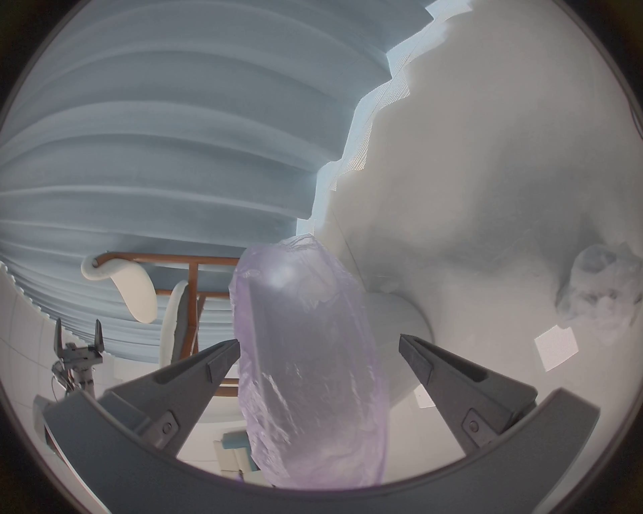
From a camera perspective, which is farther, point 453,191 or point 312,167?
point 312,167

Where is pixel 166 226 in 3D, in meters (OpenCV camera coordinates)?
(-0.515, -0.102, 0.455)

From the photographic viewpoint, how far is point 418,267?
25.3cm

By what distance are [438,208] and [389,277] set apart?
144 mm

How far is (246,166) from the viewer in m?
0.438

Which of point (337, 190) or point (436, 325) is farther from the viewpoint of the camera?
point (337, 190)

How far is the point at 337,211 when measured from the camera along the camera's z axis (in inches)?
19.25

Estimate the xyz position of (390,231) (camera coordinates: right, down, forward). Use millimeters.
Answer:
(131, -49, 313)

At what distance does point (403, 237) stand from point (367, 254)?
0.305 feet

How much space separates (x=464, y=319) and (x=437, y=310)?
1.65 inches

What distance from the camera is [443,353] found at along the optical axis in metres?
0.062

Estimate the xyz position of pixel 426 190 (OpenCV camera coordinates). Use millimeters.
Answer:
(173, -109, 248)

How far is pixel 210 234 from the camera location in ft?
1.756

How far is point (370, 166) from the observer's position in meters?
0.378

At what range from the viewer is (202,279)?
66.6 centimetres

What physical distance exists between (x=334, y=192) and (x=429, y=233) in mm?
349

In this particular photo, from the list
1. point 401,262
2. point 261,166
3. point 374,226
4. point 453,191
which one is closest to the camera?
point 453,191

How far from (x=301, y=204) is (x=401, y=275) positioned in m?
0.395

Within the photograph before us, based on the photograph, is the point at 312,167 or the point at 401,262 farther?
the point at 312,167

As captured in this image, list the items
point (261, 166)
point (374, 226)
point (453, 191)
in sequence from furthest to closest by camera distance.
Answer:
point (261, 166) → point (374, 226) → point (453, 191)

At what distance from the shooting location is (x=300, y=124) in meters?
0.359

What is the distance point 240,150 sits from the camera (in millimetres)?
387

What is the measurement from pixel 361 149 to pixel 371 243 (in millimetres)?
268
